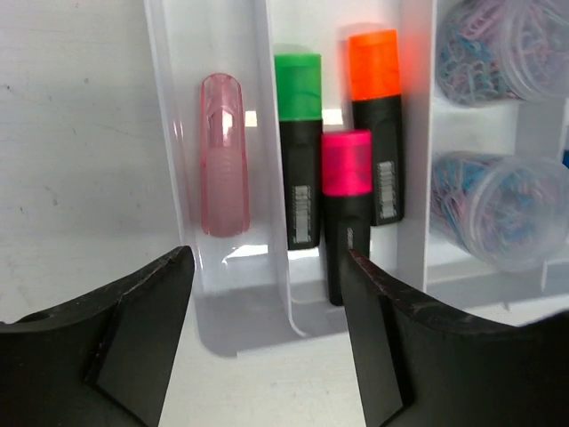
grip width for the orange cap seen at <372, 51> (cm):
2.5
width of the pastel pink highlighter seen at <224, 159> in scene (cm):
2.4
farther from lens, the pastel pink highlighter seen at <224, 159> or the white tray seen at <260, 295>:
white tray
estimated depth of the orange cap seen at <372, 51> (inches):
7.0
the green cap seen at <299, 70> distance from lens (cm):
17.2
